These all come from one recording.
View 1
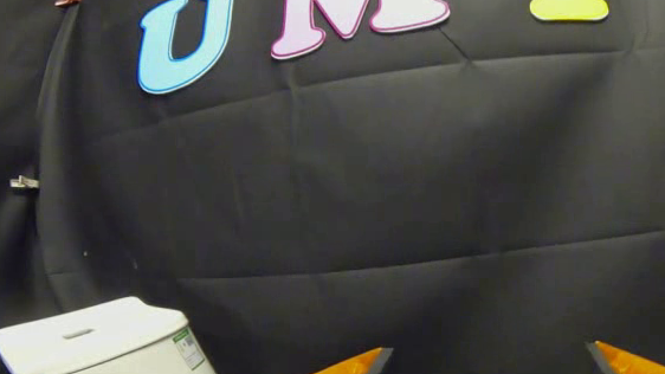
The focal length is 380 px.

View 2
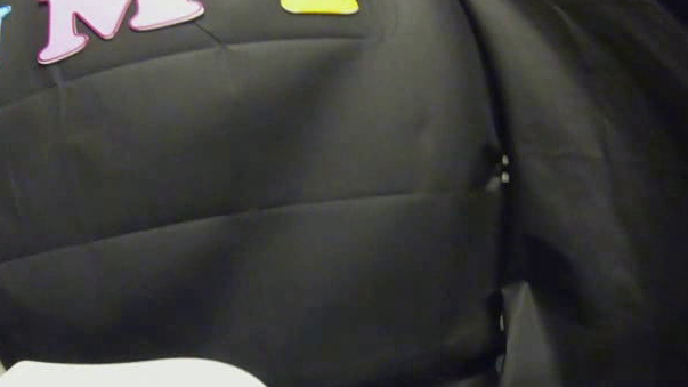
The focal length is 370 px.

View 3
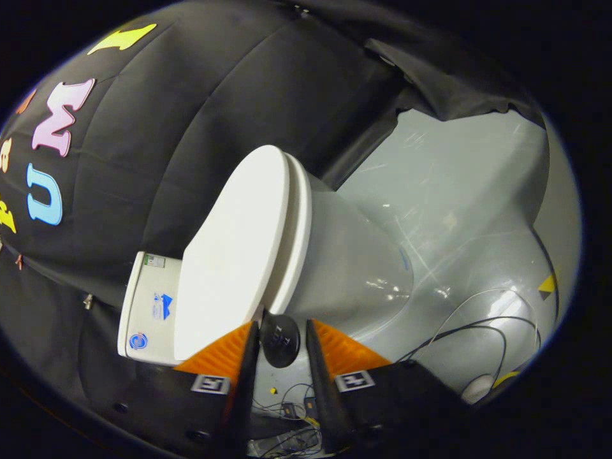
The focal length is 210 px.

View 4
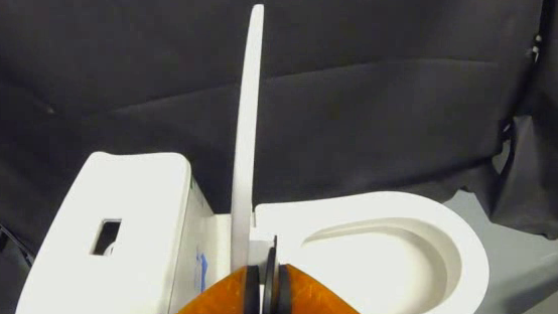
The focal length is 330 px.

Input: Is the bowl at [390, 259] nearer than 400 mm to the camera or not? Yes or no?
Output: No
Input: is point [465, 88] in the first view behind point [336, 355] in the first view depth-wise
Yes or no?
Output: No
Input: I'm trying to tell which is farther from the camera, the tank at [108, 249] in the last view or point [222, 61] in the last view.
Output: That's point [222, 61] in the last view.
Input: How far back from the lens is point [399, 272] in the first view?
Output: 679 mm.
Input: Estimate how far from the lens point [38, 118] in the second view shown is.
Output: Close to 555 mm.
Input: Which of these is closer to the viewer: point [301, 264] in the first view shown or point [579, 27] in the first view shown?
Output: That would be point [579, 27] in the first view shown.
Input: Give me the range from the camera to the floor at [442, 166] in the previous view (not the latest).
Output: It's about 644 mm away.
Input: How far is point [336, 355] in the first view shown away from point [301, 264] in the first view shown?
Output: My estimate is 230 mm.
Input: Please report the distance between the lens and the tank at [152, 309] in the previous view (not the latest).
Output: It's roughly 365 mm from the lens.
